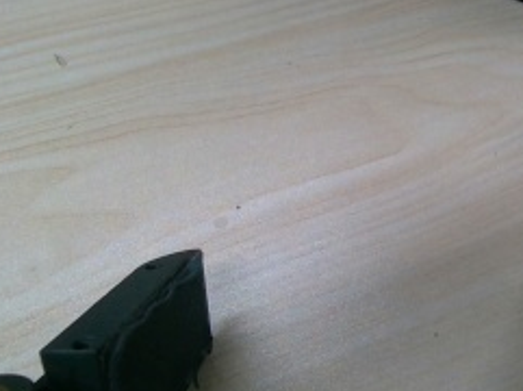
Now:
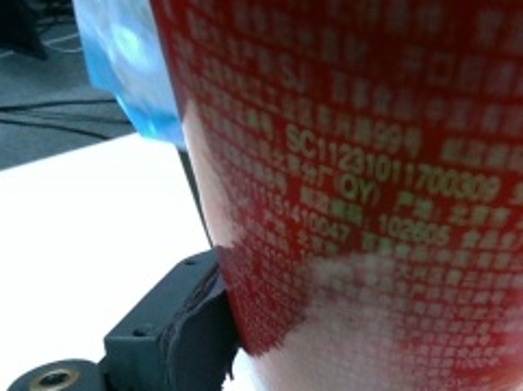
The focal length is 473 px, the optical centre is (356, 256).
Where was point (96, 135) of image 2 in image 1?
out of view
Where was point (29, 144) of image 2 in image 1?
out of view
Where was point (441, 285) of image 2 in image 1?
moved
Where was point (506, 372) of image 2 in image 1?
moved
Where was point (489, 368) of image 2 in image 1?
moved
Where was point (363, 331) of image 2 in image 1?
moved
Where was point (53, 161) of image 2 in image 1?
out of view
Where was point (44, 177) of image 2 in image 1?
out of view
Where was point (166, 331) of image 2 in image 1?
on the gripper
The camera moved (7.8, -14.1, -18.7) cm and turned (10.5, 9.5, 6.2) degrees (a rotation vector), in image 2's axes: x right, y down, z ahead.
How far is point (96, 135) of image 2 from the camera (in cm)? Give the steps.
Same point in image 1: out of view, so can't triangulate
Depth by eye ≈ 143.8 cm
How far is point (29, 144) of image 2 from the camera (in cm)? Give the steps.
Same point in image 1: out of view, so can't triangulate
Depth by eye ≈ 139.7 cm
